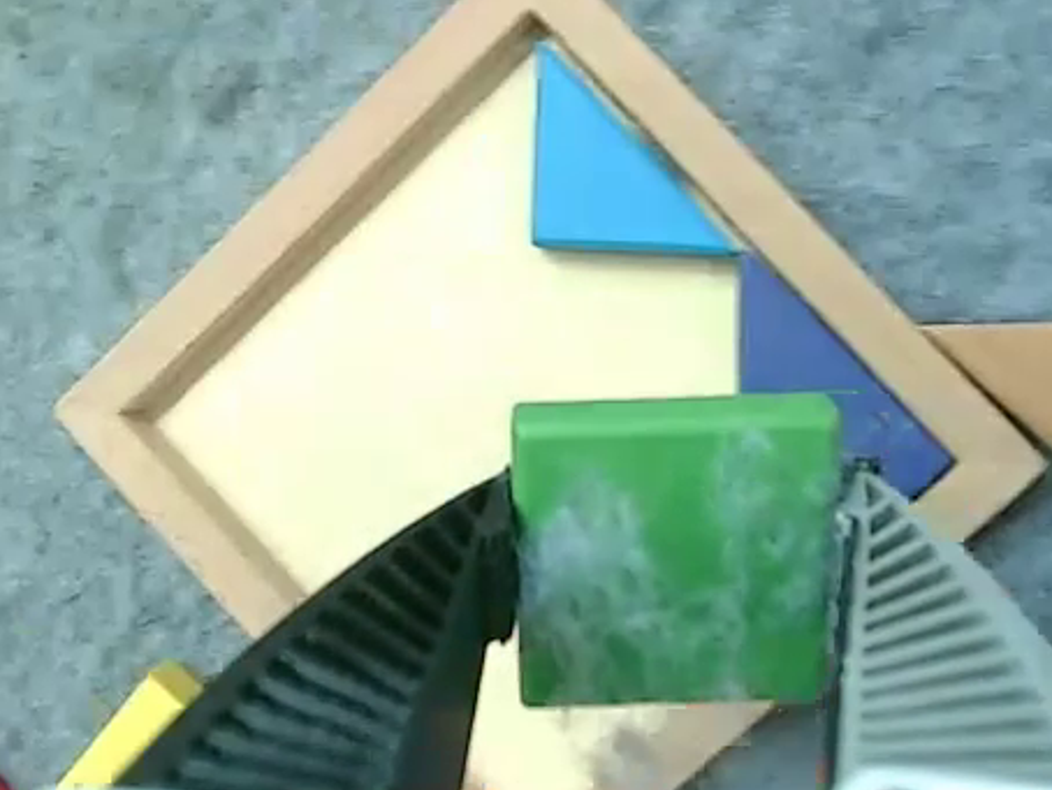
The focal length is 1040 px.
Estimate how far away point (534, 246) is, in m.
0.171
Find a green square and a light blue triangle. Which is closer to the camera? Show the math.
Green square: pixel (677, 517), depth ~ 12.1 cm
Light blue triangle: pixel (605, 198), depth ~ 16.7 cm
Depths: 12.1 < 16.7
Answer: green square
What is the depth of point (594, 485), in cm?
12.0
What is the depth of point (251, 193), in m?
0.188
